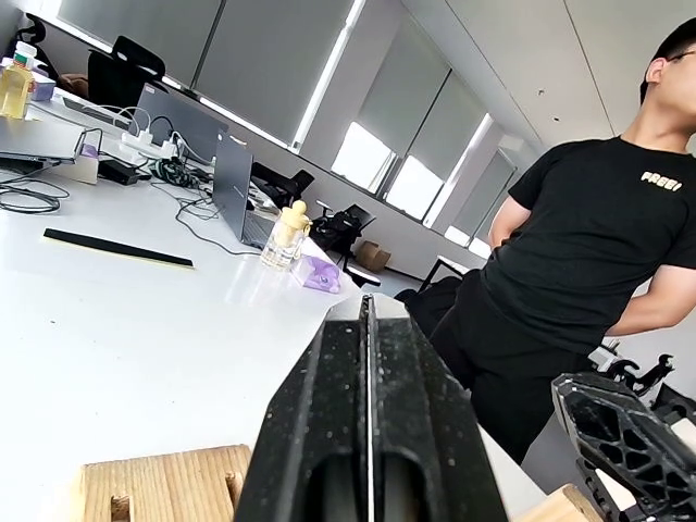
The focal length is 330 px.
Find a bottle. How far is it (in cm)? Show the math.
Position in the image: (290, 228)
Endpoints: (272, 266), (304, 203)
Size in pixels = sqrt((304 - 272)**2 + (266 - 203)**2) = 71 px
Real size ~ 18.0 cm
Distance = focal length * real size / size in pixels = 330 * 18.0 / 71 = 83.7 cm
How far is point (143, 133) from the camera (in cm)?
121.9
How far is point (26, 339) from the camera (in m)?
0.333
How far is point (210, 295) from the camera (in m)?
0.593
